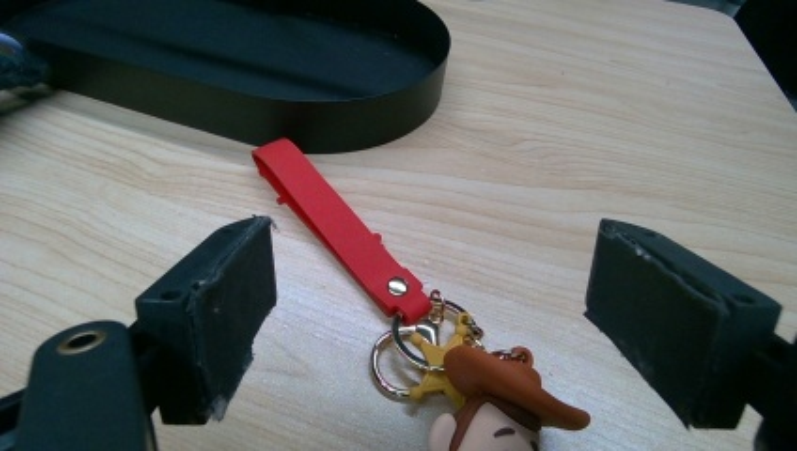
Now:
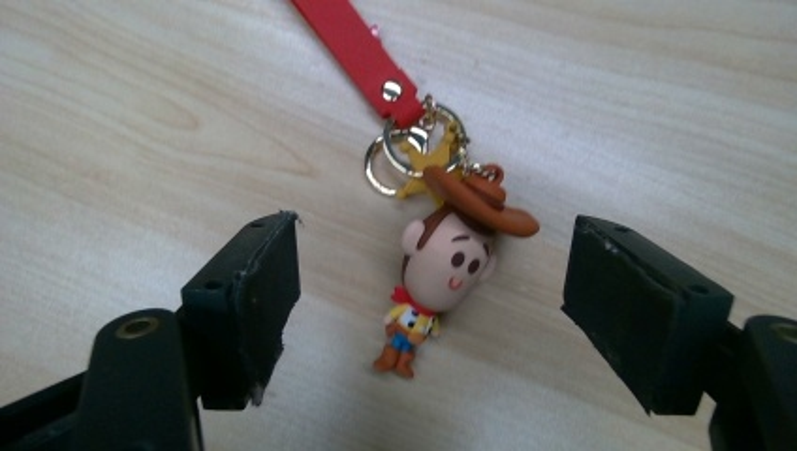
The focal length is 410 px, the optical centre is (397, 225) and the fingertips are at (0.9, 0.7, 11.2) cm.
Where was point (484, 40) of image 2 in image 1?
[476, 248]
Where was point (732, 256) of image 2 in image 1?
out of view
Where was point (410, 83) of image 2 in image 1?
[415, 280]
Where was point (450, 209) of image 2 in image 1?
[483, 397]
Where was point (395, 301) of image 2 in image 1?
out of view
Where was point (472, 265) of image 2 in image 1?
out of view
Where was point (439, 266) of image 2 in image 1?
out of view
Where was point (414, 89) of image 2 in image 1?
[420, 285]
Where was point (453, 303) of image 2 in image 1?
out of view
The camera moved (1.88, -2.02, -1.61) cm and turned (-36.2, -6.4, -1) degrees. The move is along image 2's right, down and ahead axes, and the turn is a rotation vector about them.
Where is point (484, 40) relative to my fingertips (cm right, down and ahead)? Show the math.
Same point in image 1: (476, 248)
Lens distortion: small
With the camera's turn undone = (476, 248) rotated by (36.2, 6.4, 1) degrees = (549, -43)
Shift in y = -43 − 40 = -83 px
Pixels from centre = -43 − 225 = -268 px
Depth = (focal length × move down − pixels from centre × move ahead) ÷ shift = (410 × (-2.02) − (-268) × (-1.61)) ÷ (-83) = (-828.2 − 431.48) ÷ (-83) = -1259.68 ÷ (-83) = 15.2 cm
Right of the camera = (x − centre x) × depth ÷ focal length = (484 − 397) × 15.2 ÷ 410 = 3.2 cm
Down from the camera = (y − centre y) × depth ÷ focal length = (40 − 225) × 15.2 ÷ 410 = -6.9 cm
From the fingertips = (right, down, depth) − fingertips = (3.2, -6.9, 15.2) − (0.9, 0.7, 11.2) = (2.3, -7.6, 4.0) cm
Between the fingers? no
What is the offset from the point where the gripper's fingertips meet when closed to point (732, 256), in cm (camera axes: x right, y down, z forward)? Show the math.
Same point in image 1: out of view, so can't triangulate
Depth ≈ 14.7 cm
Right of the camera = (x − centre x) × depth ÷ focal length = (732 − 397) × 14.7 ÷ 410 = 12.0 cm
Down from the camera = (y − centre y) × depth ÷ focal length = (256 − 225) × 14.7 ÷ 410 = 1.1 cm
From the fingertips = (right, down, depth) − fingertips = (12.0, 1.1, 14.7) − (0.9, 0.7, 11.2) = (11.1, 0.4, 3.5) cm
Between the fingers? no
